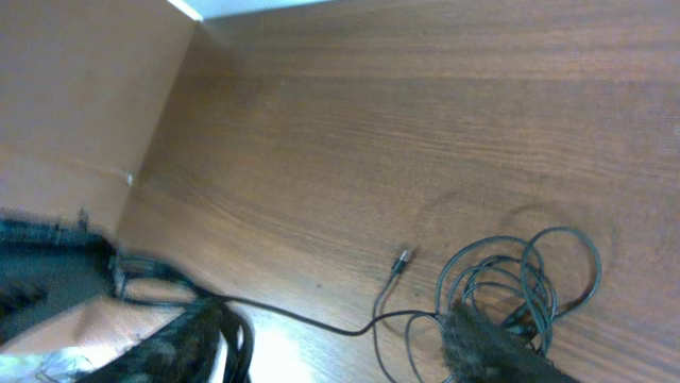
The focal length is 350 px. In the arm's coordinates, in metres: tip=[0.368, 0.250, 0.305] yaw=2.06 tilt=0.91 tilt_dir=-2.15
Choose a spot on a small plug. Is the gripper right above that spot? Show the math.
Small plug: pixel (400, 262)
Going straight down, the gripper lands at: (500, 313)
Error right in the picture ≈ -0.104 m
Error up in the picture ≈ 0.056 m
Picture right, in the arm's axes = (cos(yaw), sin(yaw)) = (cos(2.06), sin(2.06)) = (-0.470, 0.883)
Picture up, in the arm's axes = (-sin(yaw), cos(yaw)) = (-0.883, -0.470)
Move = error right × picture right + error up × picture up = -0.104 × (-0.470, 0.883) + 0.056 × (-0.883, -0.470) = (-0.001, -0.118) m
Goal = tip + move = (0.368, 0.250) + (-0.001, -0.118) = (0.367, 0.132) m
Length of the move = √((-0.001)² + (-0.118)²) = 0.118 m
Lined up (within 0.02 m)? 0.118 ≥ 0.02, so no
